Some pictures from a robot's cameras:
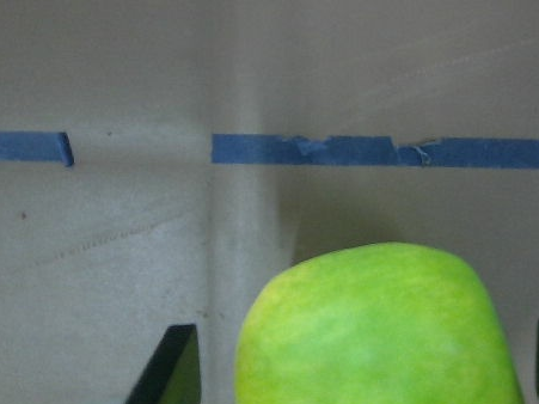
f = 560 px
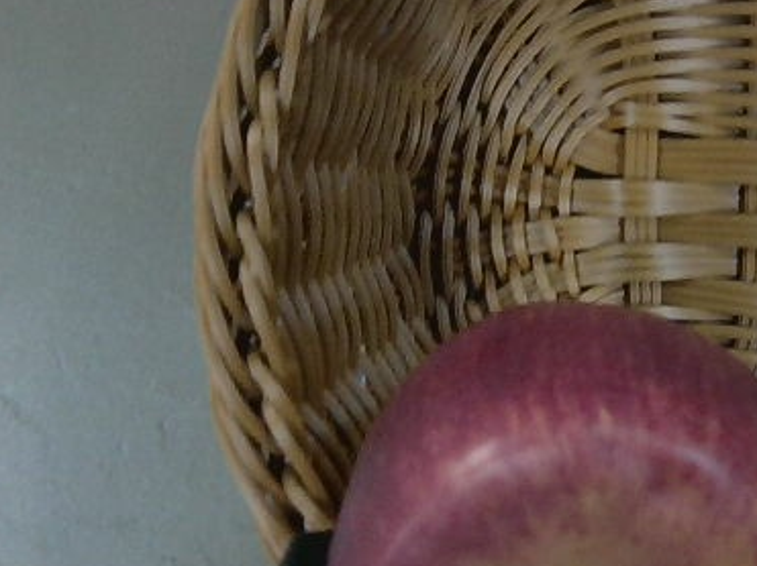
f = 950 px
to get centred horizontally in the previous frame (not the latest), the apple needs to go left.
